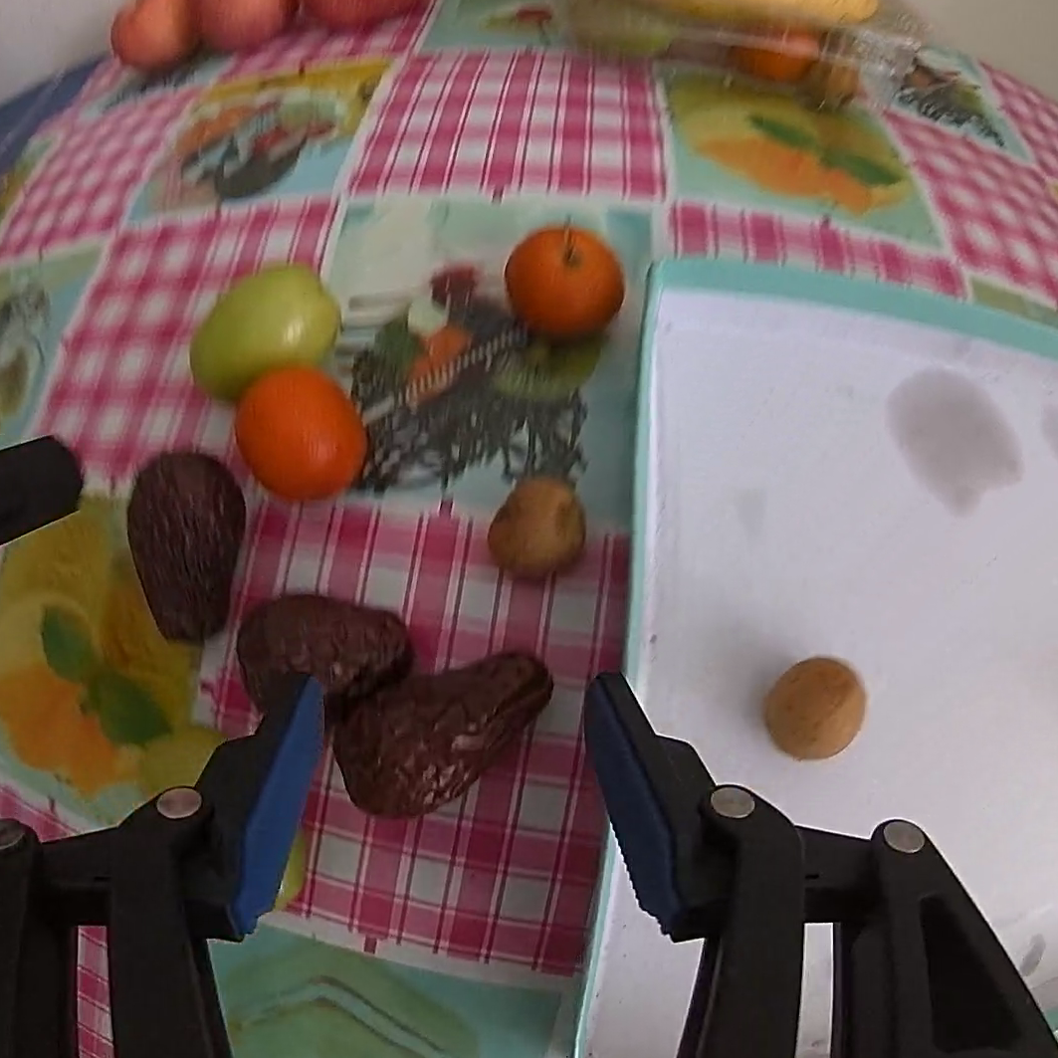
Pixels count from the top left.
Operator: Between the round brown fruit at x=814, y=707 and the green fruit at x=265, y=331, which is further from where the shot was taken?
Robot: green fruit
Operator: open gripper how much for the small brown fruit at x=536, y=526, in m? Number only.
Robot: 0.025
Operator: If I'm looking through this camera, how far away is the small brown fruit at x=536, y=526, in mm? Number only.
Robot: 149
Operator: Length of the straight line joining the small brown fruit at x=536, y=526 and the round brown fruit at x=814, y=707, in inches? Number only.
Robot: 3.2
